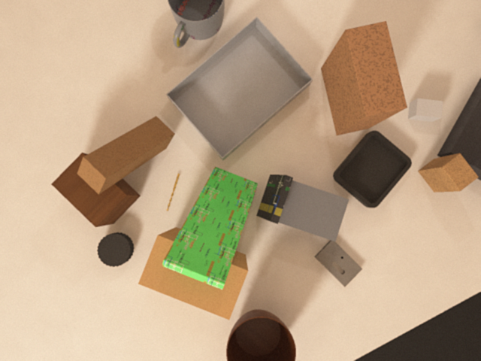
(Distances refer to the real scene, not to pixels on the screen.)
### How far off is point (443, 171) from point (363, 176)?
11.7 cm

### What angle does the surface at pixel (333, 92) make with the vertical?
0 deg

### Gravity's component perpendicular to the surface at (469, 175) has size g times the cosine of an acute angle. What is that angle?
0 deg

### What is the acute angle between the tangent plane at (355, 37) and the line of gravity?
90 deg

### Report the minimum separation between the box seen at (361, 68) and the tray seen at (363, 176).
0.6 cm

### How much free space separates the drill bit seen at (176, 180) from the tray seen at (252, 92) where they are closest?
6.8 cm

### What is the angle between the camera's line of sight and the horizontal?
87 deg

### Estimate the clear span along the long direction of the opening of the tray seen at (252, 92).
18.9 cm

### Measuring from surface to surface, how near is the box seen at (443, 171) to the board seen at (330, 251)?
17.4 cm

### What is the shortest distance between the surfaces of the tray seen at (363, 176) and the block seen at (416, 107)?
5.5 cm

